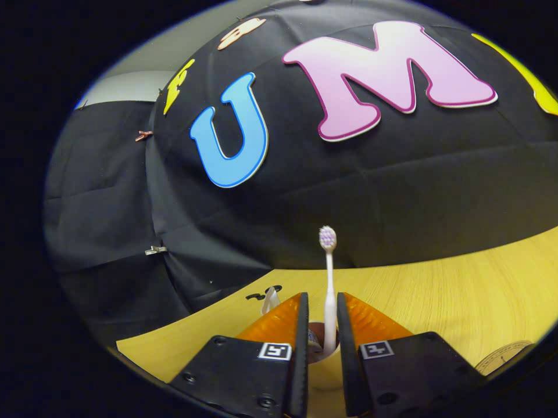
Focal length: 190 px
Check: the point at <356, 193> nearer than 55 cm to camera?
Yes
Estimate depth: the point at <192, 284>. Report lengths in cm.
About 76.3 cm
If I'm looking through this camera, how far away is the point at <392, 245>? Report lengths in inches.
About 13.0 in
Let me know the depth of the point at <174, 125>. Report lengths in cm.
About 58.8 cm
